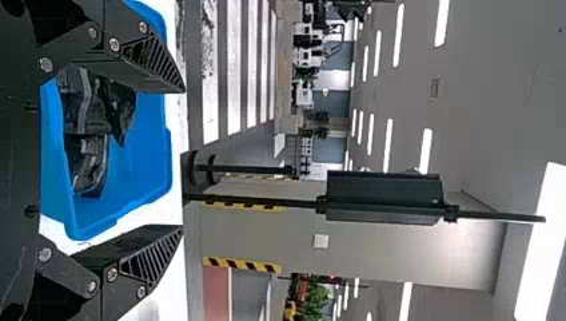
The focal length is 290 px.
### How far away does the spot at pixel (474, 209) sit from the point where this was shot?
Somewhere near 261 cm.

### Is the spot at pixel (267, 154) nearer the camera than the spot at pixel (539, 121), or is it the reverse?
The spot at pixel (539, 121) is the nearer one.

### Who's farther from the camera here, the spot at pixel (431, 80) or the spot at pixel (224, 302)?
Farther: the spot at pixel (431, 80)

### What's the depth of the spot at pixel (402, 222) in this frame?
The camera is 190 cm from the spot at pixel (402, 222).

